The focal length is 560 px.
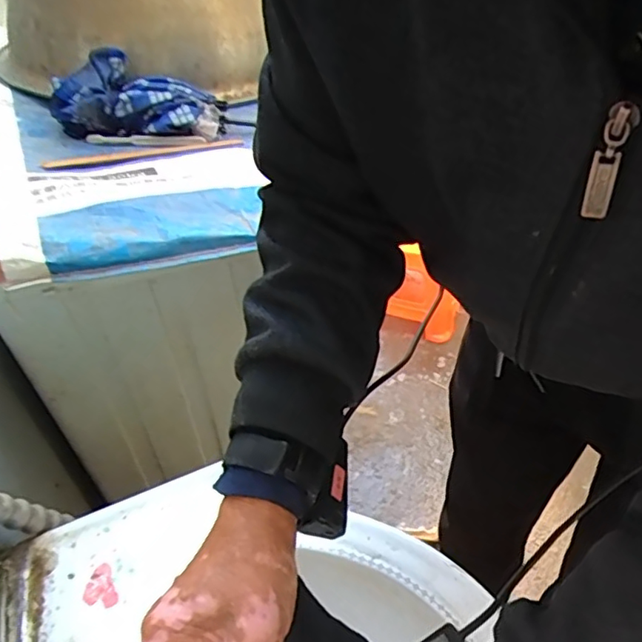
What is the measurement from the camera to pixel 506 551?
2.742 feet

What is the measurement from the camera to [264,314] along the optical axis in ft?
1.291

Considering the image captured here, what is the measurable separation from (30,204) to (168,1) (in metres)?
0.451

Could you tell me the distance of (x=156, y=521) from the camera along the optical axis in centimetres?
61.0

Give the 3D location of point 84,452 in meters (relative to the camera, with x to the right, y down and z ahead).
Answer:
(-0.392, 0.219, 0.929)

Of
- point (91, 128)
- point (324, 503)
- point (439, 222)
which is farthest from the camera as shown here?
point (91, 128)

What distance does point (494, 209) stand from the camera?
28.0 centimetres

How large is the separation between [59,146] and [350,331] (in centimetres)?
63.0

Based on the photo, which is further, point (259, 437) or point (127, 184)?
point (127, 184)

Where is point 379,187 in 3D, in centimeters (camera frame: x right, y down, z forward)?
(3.6, -8.1, 34.8)

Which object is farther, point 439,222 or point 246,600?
point 439,222

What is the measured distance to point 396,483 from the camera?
143.5 cm

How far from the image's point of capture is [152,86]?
0.833 meters

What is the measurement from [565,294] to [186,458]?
83.7 cm

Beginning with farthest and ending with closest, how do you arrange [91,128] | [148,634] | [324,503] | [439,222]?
[91,128]
[324,503]
[439,222]
[148,634]

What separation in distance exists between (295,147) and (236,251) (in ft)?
0.967

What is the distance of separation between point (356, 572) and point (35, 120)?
0.823m

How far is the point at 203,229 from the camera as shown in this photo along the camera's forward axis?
63.1 centimetres

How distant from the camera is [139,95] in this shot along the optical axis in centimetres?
81.7

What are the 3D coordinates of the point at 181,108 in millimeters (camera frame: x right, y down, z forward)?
(-201, -305, 823)

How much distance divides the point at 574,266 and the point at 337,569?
435mm

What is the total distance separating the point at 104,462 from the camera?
3.106 feet
